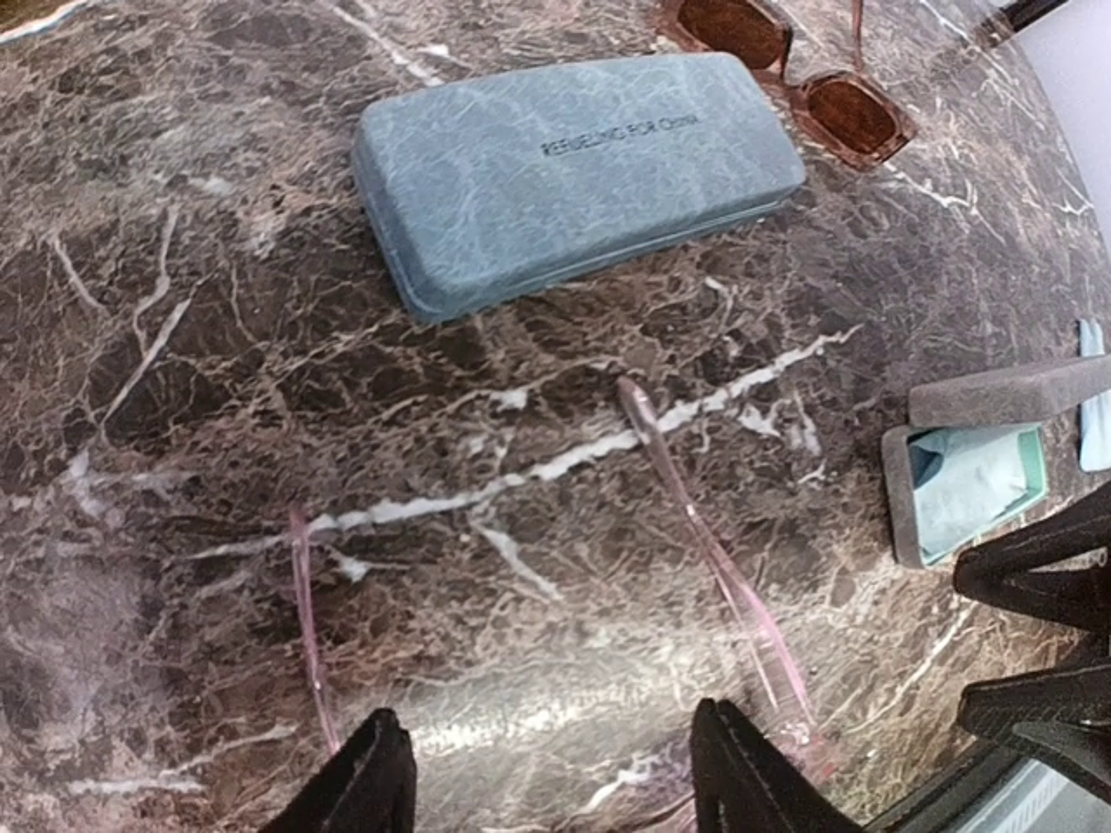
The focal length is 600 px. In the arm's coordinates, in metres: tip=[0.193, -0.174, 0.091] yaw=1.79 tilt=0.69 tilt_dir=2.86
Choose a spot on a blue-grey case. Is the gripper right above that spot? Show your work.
Blue-grey case: at (511, 183)
Spot straight below the gripper: (453, 645)
Offset right in the picture ~ 0.009 m
Offset up in the picture ~ 0.130 m
Picture right, in the arm's axes = (cos(yaw), sin(yaw)) = (cos(1.79), sin(1.79)) = (-0.217, 0.976)
Picture up, in the arm's axes = (-sin(yaw), cos(yaw)) = (-0.976, -0.217)
Move = offset right * picture right + offset up * picture up = 0.009 * (-0.217, 0.976) + 0.130 * (-0.976, -0.217) = (-0.129, -0.019) m
New position = tip + move = (0.193, -0.174) + (-0.129, -0.019) = (0.064, -0.193) m
Distance to move = sqrt((-0.129)**2 + (-0.019)**2) = 0.130 m
Lined up (within 0.02 m)? 0.130 >= 0.02, so no
